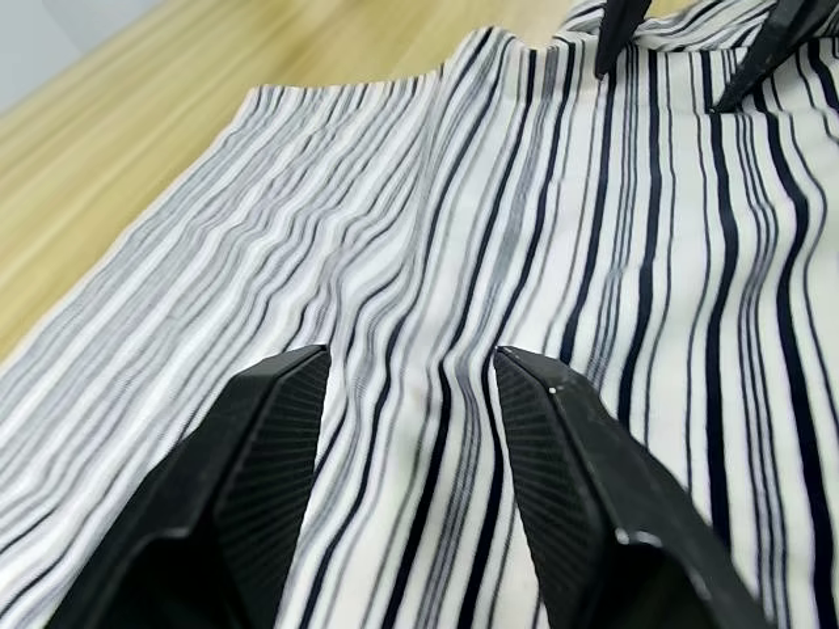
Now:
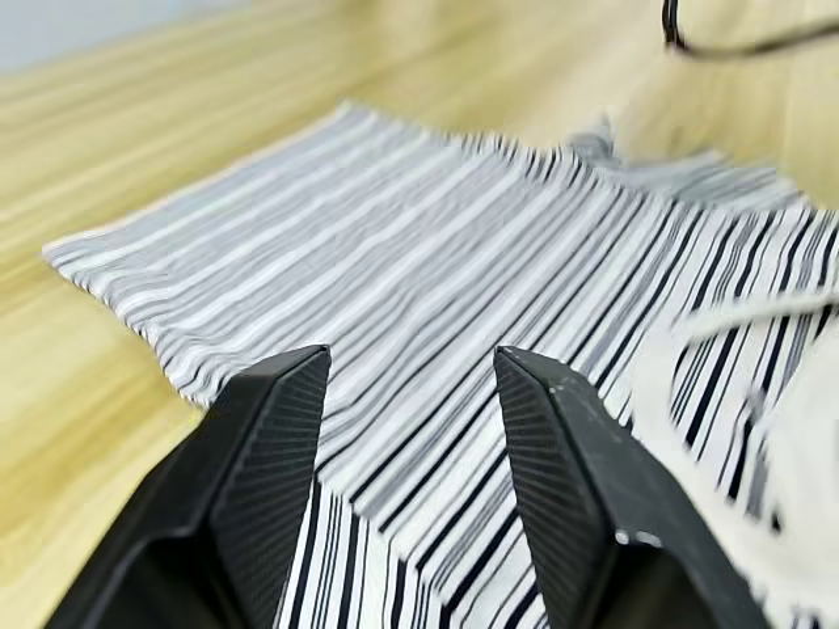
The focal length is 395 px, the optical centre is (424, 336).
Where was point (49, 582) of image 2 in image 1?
out of view
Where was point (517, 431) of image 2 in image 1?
on the gripper
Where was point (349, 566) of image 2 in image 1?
out of view
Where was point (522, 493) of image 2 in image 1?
on the gripper
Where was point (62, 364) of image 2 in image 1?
out of view
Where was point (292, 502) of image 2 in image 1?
on the gripper
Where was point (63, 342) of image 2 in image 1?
out of view
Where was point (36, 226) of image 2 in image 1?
out of view
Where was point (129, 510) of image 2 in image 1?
on the gripper
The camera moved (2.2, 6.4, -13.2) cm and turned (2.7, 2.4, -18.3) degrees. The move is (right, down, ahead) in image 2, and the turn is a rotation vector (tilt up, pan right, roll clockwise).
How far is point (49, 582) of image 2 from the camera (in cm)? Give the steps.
Match in image 1: out of view, so can't triangulate
Depth by eye ~ 14.3 cm
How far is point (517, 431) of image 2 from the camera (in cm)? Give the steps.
Match in image 1: it moves with the camera, so can't triangulate
Depth by eye ~ 8.4 cm
